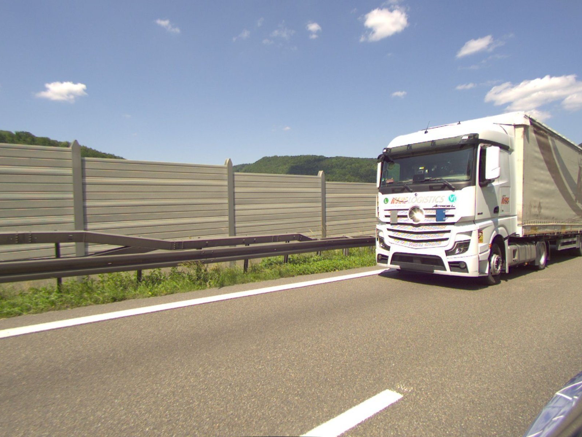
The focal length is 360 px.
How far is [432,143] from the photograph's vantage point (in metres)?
8.43

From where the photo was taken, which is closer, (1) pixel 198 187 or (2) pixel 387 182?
(2) pixel 387 182

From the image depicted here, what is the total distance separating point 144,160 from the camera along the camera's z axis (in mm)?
8824

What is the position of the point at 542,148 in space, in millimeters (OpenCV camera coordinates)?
(6914, -1872, 10213)

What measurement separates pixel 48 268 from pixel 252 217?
6.01m

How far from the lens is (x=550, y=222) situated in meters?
10.8

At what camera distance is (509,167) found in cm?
873

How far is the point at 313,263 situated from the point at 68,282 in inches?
223

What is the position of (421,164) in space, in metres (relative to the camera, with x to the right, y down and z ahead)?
(3.50, -1.40, 9.86)

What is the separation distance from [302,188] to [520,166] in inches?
246

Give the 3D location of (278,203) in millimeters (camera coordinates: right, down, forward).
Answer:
(-421, -480, 11760)

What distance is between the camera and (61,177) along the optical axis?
301 inches

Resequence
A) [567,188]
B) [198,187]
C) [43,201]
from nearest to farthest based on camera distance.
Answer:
[43,201]
[198,187]
[567,188]

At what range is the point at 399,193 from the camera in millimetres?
8787

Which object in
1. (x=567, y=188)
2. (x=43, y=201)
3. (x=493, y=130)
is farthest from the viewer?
(x=567, y=188)

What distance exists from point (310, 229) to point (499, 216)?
227 inches

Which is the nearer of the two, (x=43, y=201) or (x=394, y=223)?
(x=43, y=201)

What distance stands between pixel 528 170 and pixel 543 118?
5.98 ft

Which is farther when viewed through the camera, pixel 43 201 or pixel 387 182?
pixel 387 182

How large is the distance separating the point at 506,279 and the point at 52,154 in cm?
1062

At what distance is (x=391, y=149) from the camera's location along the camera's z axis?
922 cm

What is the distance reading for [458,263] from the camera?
29.2 feet

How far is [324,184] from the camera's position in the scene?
13182 millimetres
